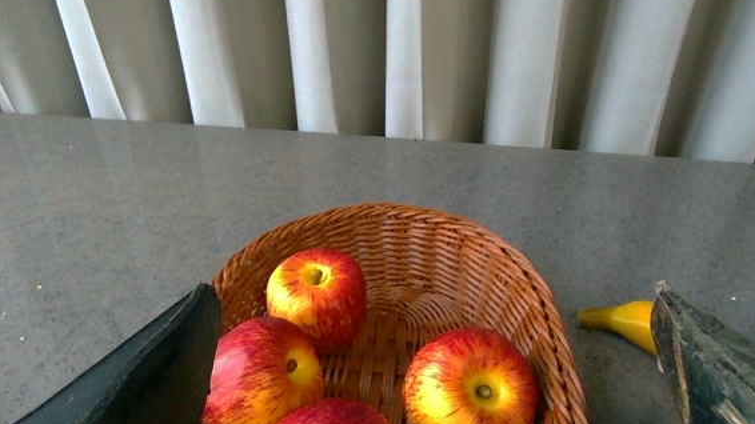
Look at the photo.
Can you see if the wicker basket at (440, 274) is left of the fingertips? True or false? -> False.
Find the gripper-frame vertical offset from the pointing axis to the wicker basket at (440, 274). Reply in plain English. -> For the arm to point straight at the wicker basket at (440, 274), its up/down shift in the end effector's frame is 20.3 centimeters down.
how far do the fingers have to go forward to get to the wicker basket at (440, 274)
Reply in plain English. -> The approach-axis offset between the TCP and the wicker basket at (440, 274) is 26.1 centimeters.
